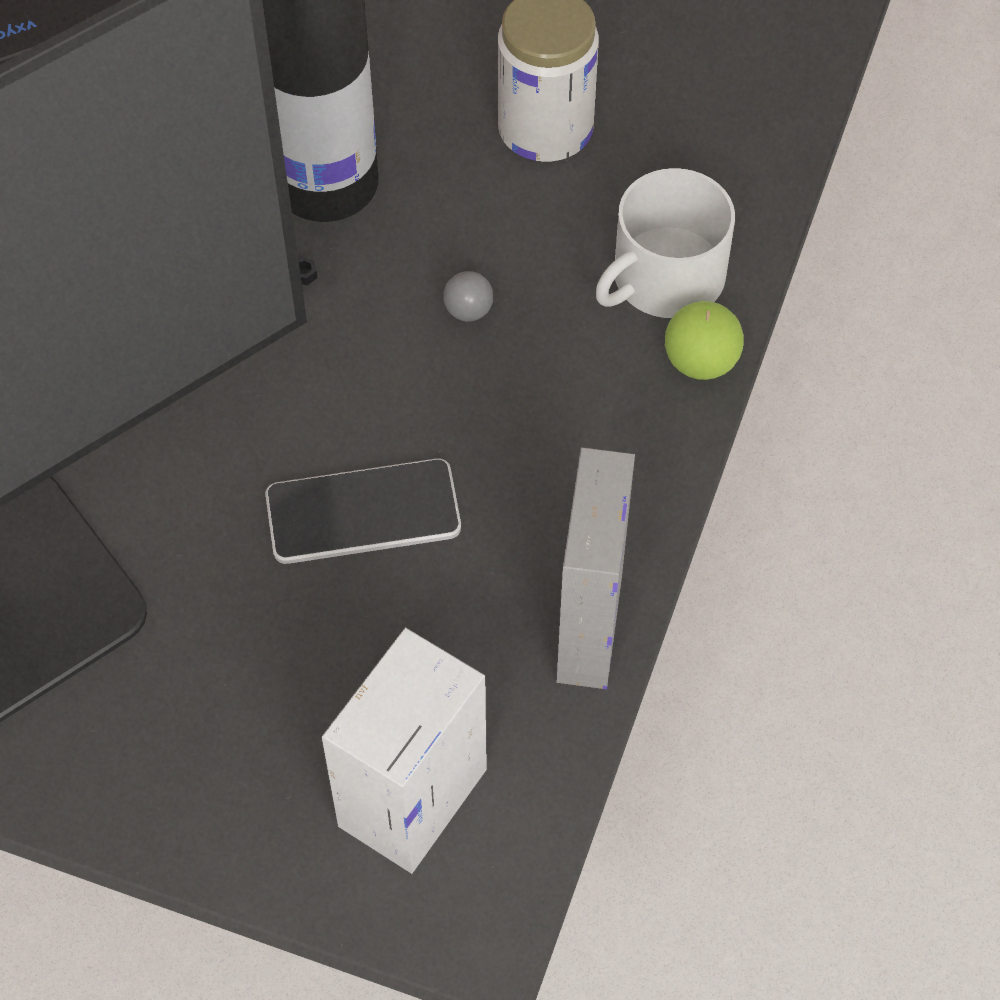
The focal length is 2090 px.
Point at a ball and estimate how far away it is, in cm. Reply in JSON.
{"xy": [468, 296], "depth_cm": 164.7}
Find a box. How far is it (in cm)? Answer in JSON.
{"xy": [407, 749], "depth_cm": 132.2}
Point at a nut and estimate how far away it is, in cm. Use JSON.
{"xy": [310, 266], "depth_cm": 169.9}
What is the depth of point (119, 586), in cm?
154.8
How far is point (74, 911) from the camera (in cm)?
223.6
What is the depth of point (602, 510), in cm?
138.6
